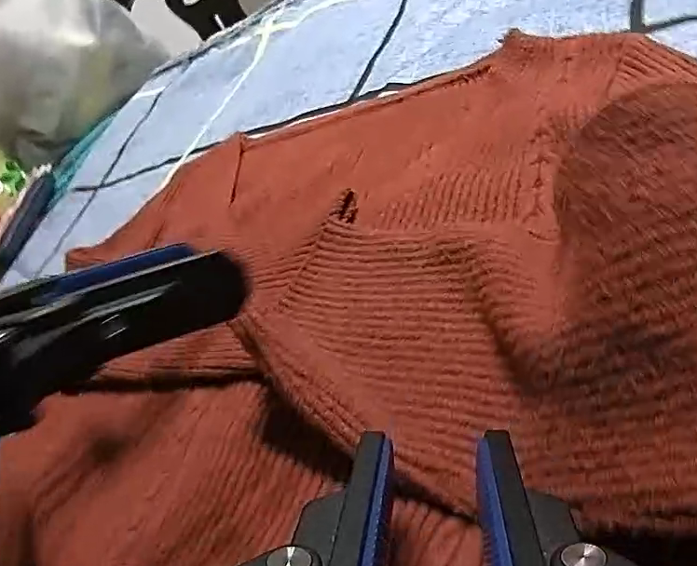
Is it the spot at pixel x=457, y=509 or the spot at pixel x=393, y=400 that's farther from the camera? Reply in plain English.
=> The spot at pixel x=393, y=400 is the farther one.
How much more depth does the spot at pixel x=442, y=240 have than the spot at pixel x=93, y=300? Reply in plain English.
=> 4.1 cm more distance.
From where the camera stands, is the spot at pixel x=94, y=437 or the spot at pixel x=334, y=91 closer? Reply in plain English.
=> The nearer one is the spot at pixel x=94, y=437.
